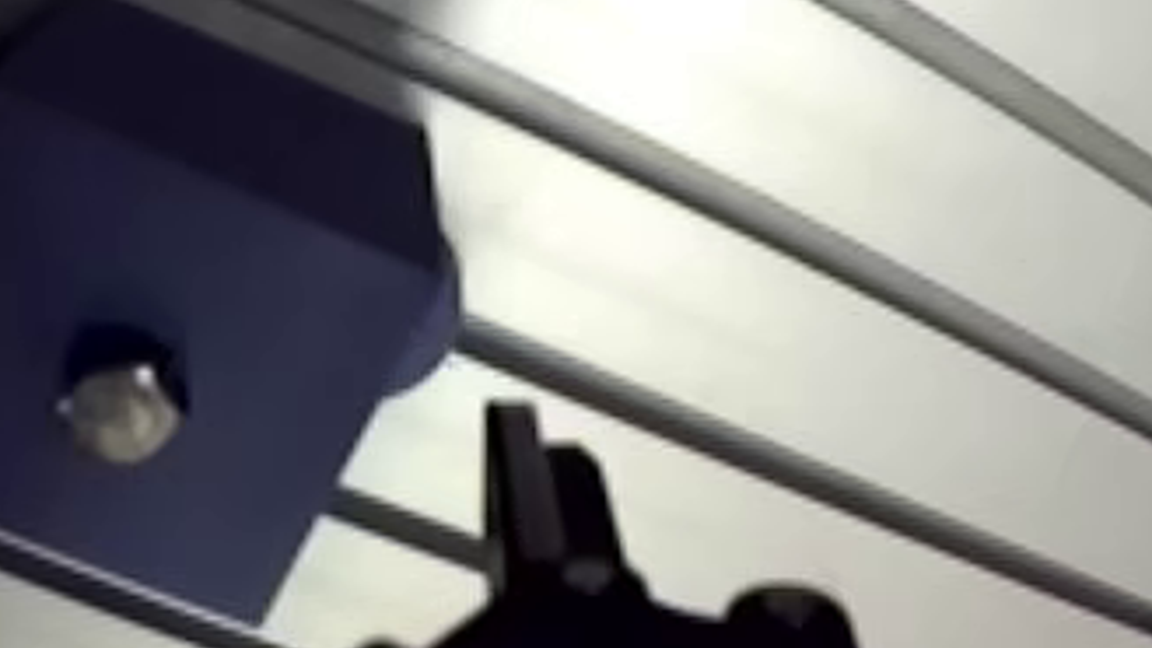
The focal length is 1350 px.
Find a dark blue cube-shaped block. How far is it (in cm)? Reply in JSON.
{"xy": [183, 197], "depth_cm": 19.5}
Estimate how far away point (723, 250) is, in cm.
27.5
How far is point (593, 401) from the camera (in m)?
0.296
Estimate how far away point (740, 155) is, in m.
0.266
